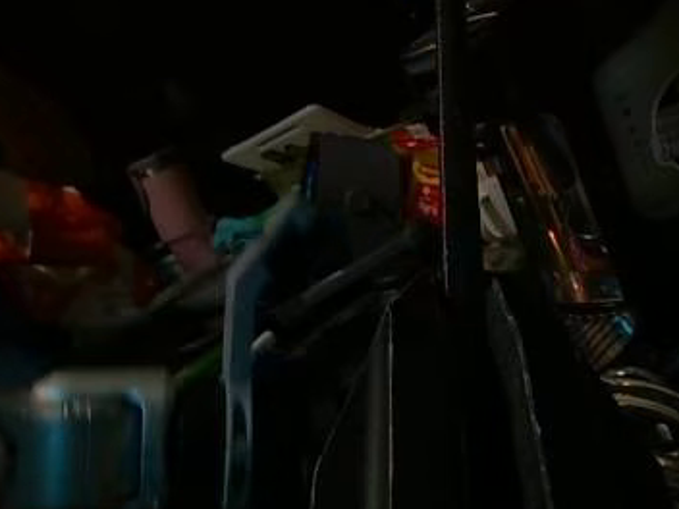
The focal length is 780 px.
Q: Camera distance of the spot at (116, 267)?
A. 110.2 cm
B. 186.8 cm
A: A.
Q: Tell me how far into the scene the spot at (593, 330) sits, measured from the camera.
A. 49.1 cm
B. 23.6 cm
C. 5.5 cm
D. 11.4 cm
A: A.
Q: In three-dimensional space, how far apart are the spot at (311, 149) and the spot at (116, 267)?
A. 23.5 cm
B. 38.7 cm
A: B.
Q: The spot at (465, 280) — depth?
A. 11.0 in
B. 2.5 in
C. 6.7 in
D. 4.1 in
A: D.
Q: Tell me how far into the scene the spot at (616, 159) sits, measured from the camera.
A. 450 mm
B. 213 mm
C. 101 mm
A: A.
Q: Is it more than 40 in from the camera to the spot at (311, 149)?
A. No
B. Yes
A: A.
